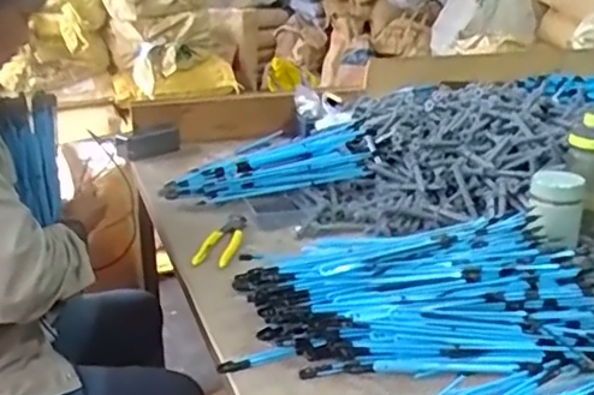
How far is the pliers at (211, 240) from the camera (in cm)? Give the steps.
Edge pixels: (233, 215), (196, 266)
Physical span across the view: about 9.1 cm
Apparent span = sqrt((233 - 196)^2 + (266 - 215)^2) = 63 px
Focal length: about 690 px
Distance = focal length * physical span / apparent span = 690 * 9.1 / 63 = 99.7 cm
